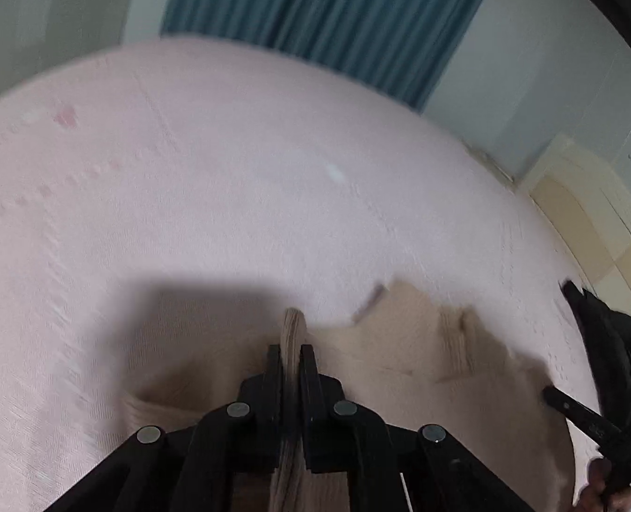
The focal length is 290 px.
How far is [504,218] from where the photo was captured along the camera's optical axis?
68.4 centimetres

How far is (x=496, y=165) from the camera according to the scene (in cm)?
140.8

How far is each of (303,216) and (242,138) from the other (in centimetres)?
15.7

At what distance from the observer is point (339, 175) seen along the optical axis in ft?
1.224

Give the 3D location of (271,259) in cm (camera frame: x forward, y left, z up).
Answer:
(22.1, 3.3, -0.3)

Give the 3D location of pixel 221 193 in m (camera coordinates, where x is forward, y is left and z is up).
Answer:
(0.253, 0.086, 0.059)

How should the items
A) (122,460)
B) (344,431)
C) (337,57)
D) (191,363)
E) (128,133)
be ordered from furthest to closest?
(337,57) → (128,133) → (191,363) → (344,431) → (122,460)

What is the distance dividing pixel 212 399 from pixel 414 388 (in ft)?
0.421

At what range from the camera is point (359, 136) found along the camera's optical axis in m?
0.544

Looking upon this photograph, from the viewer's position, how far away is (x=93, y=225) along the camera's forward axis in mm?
170

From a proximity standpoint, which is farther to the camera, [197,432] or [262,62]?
[262,62]

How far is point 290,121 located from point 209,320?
0.398m

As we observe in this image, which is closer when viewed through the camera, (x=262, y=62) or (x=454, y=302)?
(x=454, y=302)

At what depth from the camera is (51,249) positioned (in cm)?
14.1

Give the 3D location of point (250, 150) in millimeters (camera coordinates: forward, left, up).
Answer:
(331, 77, 131)

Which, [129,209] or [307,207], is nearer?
[129,209]

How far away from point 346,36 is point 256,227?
185.7 cm

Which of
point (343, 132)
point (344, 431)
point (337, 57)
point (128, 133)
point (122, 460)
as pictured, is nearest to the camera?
point (122, 460)

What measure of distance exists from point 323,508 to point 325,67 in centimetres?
202.1

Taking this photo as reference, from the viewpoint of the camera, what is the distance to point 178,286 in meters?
0.171

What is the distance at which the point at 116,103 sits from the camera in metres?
0.312

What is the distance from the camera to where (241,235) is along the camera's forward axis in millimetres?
226

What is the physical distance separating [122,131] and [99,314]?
251 mm
